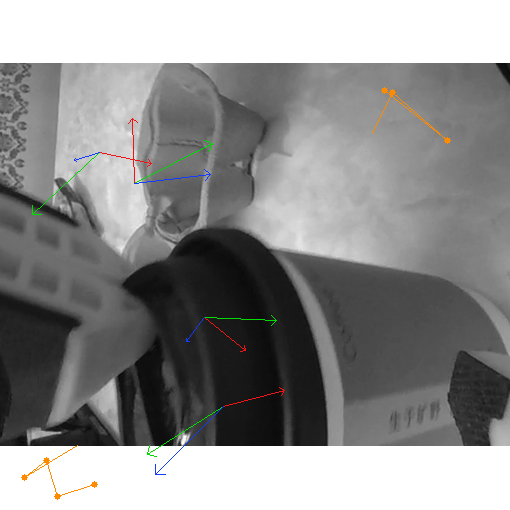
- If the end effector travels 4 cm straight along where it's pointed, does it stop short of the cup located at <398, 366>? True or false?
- False.
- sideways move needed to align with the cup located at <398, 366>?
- 4.3 cm right.
